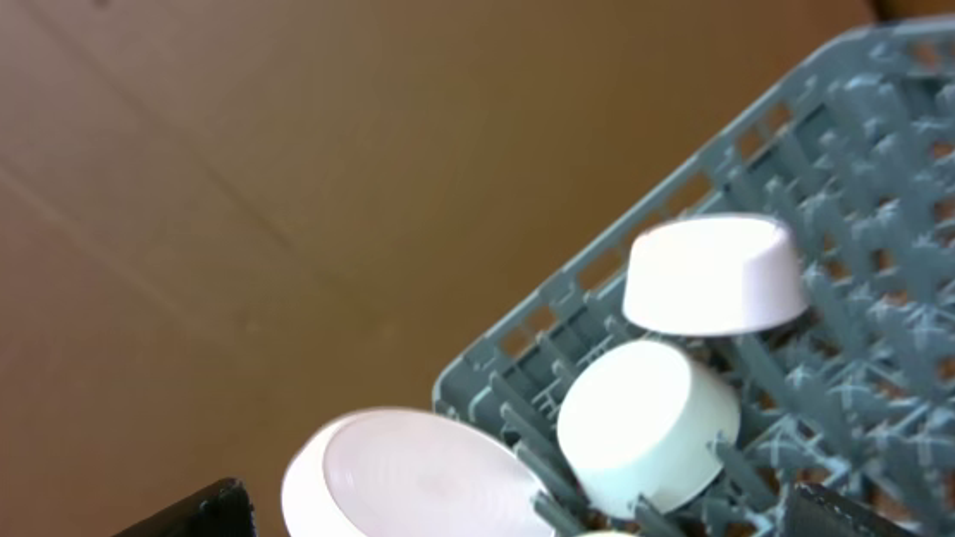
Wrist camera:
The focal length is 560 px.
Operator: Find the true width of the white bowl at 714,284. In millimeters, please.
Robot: 103mm
